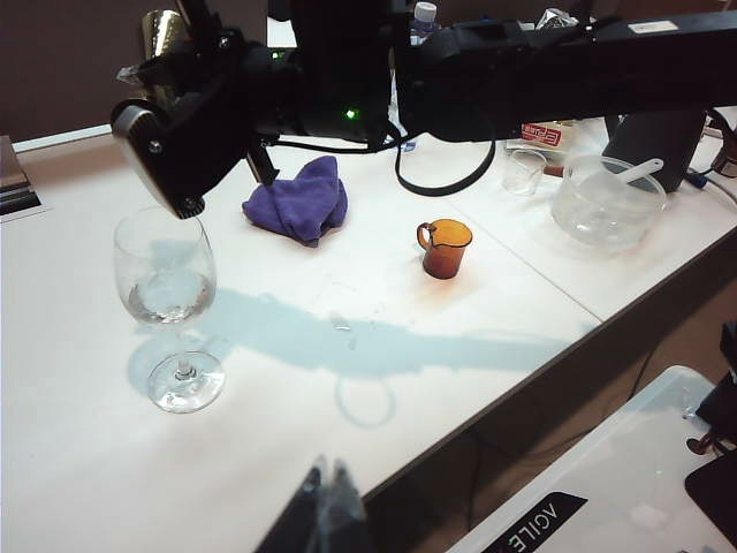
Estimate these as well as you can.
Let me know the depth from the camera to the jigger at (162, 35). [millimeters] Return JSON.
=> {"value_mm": 356}
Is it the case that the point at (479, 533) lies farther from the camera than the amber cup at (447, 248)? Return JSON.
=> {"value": false}
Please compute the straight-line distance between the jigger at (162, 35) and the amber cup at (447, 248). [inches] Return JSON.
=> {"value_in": 16.2}
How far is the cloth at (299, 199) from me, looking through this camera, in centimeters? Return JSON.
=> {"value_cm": 73.6}
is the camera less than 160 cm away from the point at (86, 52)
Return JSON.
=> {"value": true}
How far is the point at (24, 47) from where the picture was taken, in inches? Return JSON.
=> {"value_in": 27.1}
